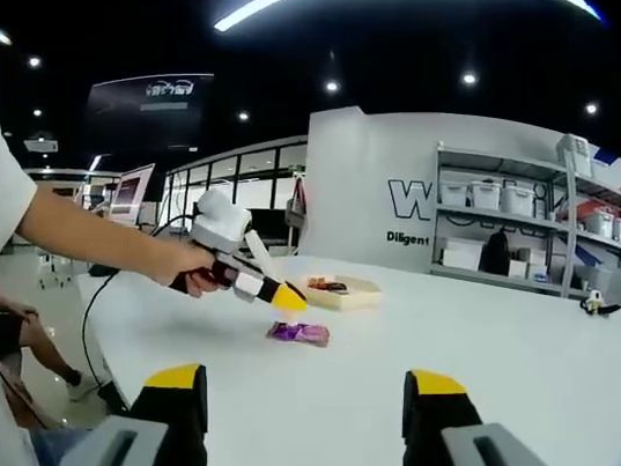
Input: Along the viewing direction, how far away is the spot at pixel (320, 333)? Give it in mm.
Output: around 312 mm
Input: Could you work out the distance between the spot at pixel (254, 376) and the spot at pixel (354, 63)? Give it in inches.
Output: around 117.6 in
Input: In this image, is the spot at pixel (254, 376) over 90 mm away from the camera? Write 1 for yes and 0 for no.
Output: 1
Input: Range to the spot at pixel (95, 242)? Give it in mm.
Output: around 218 mm
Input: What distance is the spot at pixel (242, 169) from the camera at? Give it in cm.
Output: around 446.3 cm
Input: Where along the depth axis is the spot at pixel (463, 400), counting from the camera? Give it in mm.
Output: around 62 mm
